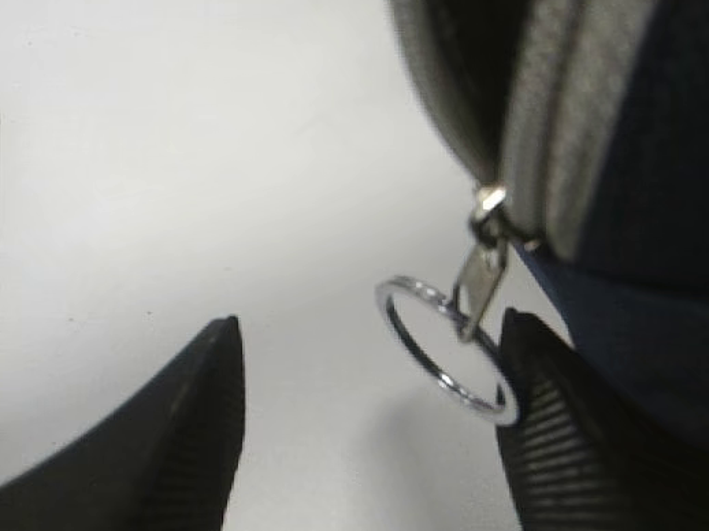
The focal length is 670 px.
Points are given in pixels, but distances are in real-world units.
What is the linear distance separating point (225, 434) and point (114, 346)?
0.122 m

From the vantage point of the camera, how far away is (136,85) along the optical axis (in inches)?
10.89

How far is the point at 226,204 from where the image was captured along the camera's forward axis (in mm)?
236

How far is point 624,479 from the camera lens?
0.072 metres

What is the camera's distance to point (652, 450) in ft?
0.254

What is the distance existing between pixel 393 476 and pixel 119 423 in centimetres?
11.1

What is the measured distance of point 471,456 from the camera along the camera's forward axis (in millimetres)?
181

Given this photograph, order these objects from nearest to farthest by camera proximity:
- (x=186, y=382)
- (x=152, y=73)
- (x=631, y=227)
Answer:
(x=631, y=227) < (x=186, y=382) < (x=152, y=73)

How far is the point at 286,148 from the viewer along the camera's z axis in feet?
0.800

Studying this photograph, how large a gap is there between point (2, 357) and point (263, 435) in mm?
90

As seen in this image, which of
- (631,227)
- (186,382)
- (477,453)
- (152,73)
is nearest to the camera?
(631,227)

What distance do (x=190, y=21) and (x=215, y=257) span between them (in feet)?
0.413

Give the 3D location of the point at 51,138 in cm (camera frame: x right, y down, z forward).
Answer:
(-12.0, -5.0, 26.9)

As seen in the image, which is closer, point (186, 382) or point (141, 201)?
point (186, 382)

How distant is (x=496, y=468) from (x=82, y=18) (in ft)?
0.870

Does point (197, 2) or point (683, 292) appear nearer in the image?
point (683, 292)

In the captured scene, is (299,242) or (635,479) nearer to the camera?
(635,479)

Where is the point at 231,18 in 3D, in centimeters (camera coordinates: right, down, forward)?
(-5.3, -10.7, 28.7)

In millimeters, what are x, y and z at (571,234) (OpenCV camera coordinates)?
(22, -3, 68)

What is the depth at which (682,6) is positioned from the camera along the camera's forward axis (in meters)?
0.044

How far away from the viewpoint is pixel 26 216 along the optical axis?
0.249 metres

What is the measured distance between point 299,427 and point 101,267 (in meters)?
0.092

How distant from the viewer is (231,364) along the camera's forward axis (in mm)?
110
